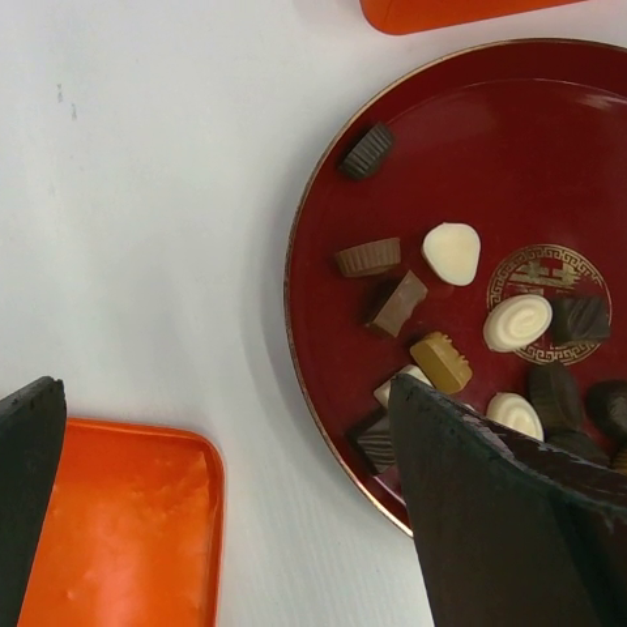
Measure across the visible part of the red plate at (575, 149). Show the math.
Real size ≈ 20.0 cm
Edges: (460, 52), (585, 386)
Size in the image = √((585 - 460)² + (386 - 52)²) = 357 px
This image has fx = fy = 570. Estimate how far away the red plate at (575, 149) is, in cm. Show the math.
Depth = focal length · real size / size in the image = 570 · 20.0 / 357 = 31.9 cm
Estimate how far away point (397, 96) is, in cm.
32.2
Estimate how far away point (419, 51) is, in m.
0.350
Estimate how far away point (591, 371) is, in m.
0.307
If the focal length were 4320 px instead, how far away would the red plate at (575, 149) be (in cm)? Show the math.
Depth = focal length · real size / size in the image = 4320 · 20.0 / 357 = 242.0 cm
